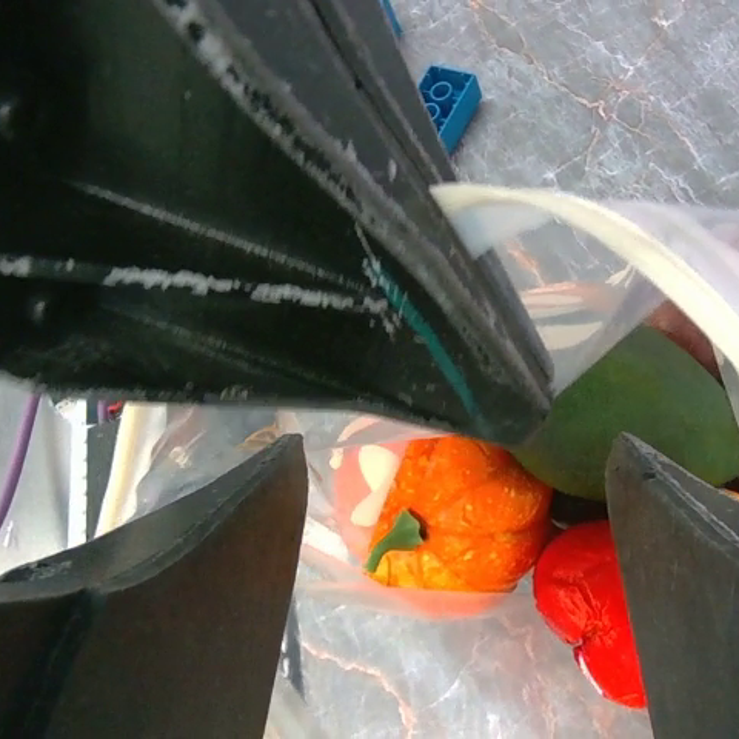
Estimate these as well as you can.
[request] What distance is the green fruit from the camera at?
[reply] approximately 19.4 centimeters
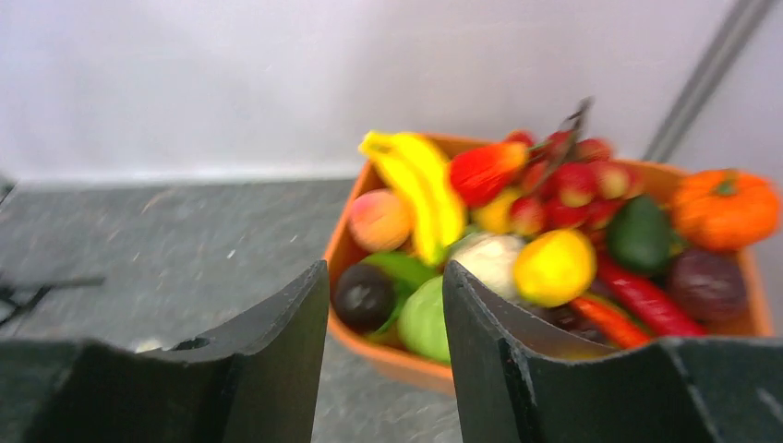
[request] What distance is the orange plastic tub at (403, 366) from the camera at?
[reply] approximately 33.3 centimeters
